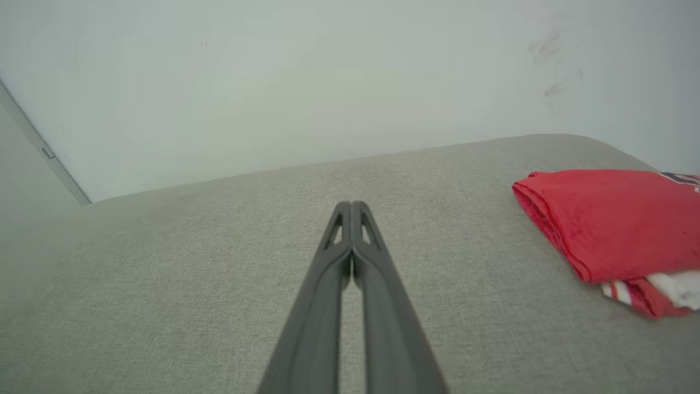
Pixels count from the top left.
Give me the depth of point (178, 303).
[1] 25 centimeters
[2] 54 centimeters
1

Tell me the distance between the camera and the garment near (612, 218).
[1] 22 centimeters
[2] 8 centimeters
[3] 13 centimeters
1

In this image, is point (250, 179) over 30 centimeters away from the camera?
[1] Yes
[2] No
1

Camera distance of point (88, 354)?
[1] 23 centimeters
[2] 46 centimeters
1

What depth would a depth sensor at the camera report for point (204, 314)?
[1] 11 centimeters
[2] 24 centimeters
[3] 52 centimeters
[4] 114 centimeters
2

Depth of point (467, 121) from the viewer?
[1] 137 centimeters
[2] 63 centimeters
2

